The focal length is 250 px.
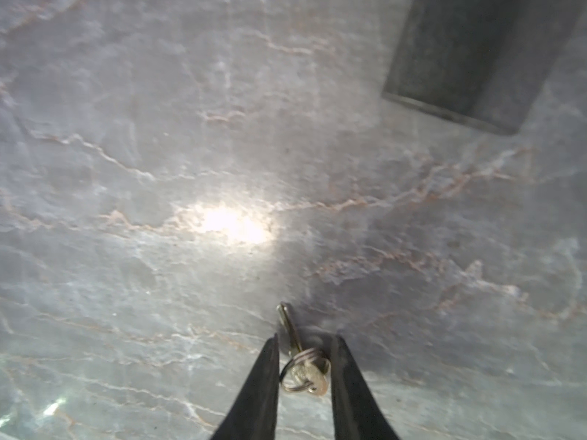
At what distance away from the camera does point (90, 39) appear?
0.076m

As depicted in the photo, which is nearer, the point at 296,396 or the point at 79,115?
the point at 79,115

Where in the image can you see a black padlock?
[482, 64]

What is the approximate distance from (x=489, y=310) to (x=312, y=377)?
0.068 metres

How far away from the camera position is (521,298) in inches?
3.01

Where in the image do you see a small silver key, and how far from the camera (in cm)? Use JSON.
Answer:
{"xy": [308, 375], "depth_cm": 10.0}

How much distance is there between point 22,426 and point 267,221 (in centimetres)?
21.0

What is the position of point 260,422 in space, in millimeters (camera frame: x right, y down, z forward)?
(-8, 47, 64)

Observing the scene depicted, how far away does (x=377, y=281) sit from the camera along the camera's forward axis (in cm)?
8.4

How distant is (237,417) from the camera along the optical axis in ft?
0.204

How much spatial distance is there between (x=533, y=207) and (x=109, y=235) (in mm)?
144

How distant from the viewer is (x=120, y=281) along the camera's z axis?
0.107 meters

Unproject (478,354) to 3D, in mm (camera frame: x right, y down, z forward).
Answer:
(66, 45, 86)

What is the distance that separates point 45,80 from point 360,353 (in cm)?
14.1

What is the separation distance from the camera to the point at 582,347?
78 mm

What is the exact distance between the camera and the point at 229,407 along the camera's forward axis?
0.397 ft

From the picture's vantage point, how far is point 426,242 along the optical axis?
0.076m

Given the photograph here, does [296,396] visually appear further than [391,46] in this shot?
Yes
